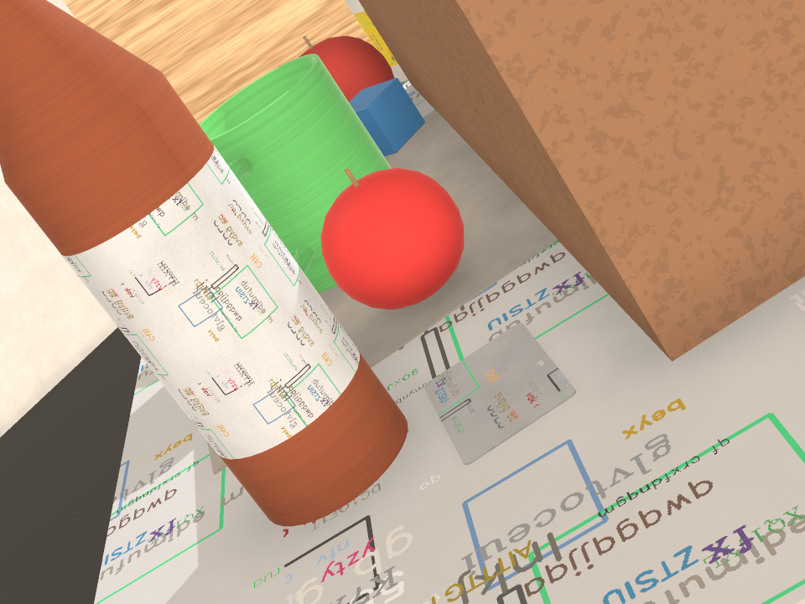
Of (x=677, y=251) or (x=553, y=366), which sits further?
(x=553, y=366)

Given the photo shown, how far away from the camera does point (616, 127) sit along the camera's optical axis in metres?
0.49

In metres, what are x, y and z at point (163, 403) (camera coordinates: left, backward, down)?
(0.140, -0.796, 0.060)

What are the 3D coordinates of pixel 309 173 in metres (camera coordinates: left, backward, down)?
(0.053, -0.763, -0.073)

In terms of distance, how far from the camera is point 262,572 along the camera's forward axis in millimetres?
564

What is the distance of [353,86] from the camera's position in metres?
0.98

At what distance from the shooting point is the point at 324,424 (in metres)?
0.56

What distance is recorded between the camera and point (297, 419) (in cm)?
55.6

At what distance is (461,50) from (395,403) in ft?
0.53

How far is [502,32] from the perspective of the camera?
0.47m

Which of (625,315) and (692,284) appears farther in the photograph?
(625,315)

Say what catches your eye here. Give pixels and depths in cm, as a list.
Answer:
- card (497, 393): 57.6 cm

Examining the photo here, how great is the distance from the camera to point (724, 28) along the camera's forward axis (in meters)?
0.48

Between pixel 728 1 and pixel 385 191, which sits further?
pixel 385 191

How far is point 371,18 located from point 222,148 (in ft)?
1.02

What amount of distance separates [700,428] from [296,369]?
0.550 feet

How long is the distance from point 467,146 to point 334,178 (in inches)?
5.17

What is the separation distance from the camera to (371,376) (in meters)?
0.59
